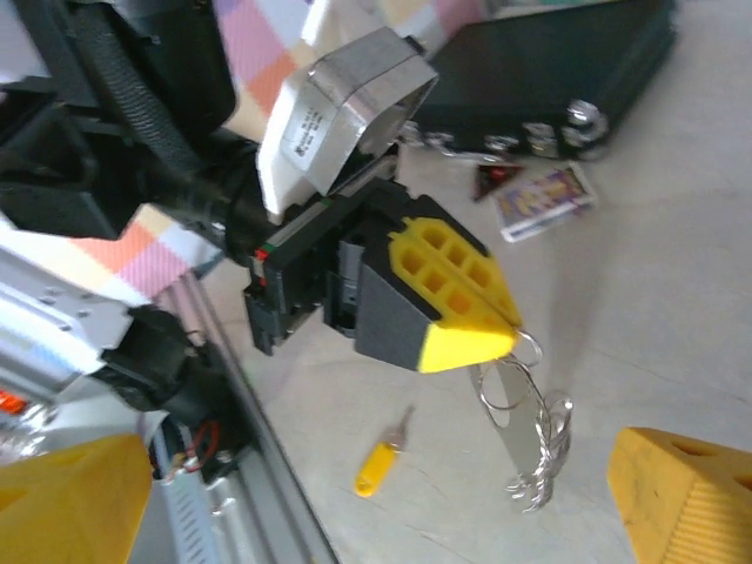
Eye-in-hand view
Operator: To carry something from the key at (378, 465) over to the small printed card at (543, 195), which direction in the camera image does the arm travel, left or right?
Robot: Right.
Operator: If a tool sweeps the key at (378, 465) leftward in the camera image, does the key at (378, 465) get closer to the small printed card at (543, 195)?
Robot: No.
